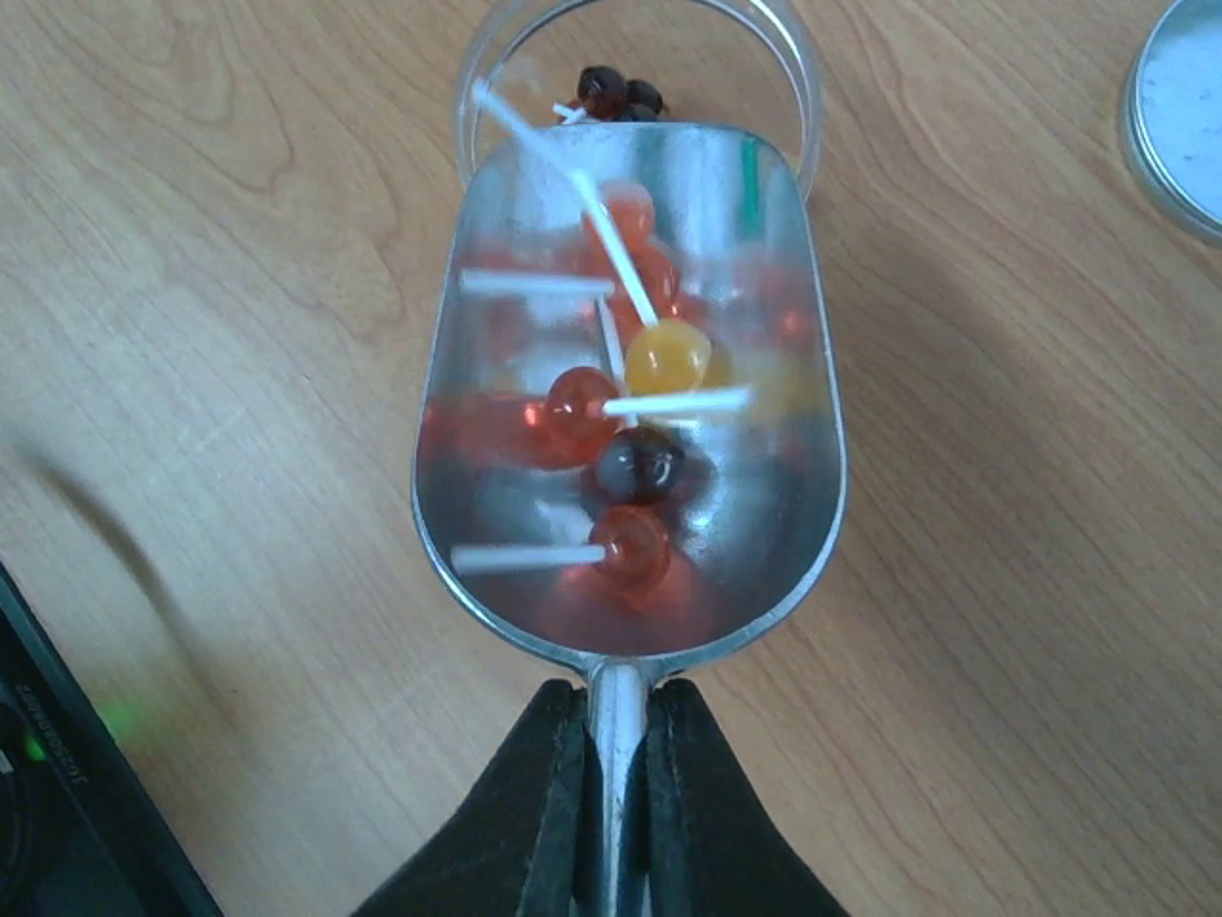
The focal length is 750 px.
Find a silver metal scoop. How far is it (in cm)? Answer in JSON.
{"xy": [753, 520], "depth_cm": 11.4}
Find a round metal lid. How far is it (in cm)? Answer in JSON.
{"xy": [1173, 96], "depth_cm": 21.6}
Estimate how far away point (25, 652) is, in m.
0.221
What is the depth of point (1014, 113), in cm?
22.2
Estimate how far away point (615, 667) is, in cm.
8.2
